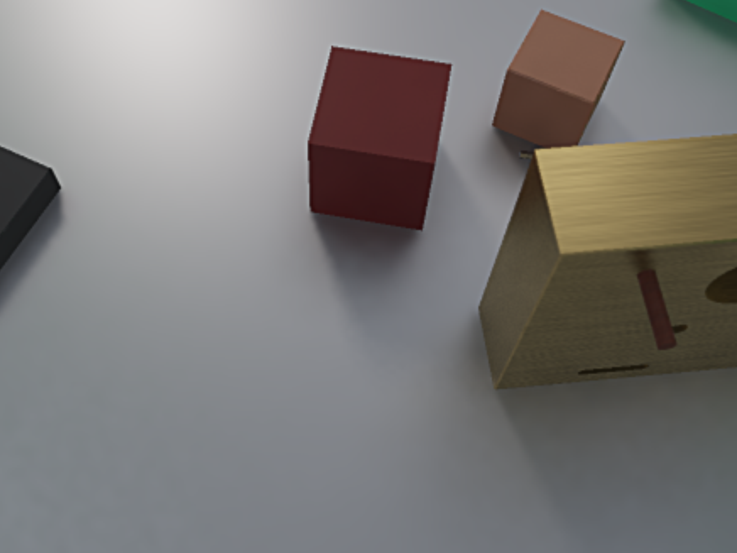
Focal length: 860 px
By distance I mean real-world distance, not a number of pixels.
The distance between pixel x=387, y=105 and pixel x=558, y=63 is 6.9 centimetres.
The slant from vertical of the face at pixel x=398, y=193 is 0°.
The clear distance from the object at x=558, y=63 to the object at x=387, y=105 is 2.2 centimetres.
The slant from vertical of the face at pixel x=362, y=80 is 90°.
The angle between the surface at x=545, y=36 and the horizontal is 0°.
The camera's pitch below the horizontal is 62°.
